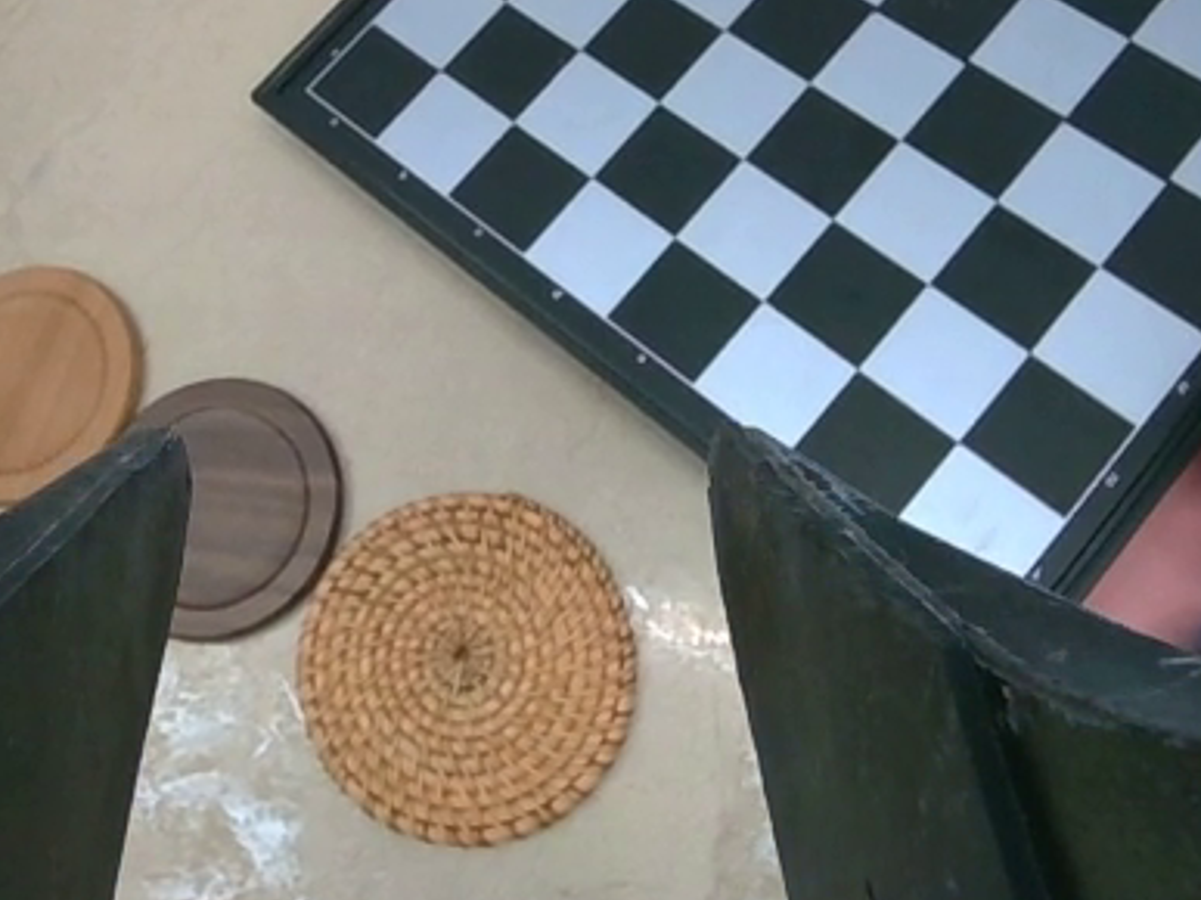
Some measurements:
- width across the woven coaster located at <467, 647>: 10.6 cm
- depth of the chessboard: 39.2 cm
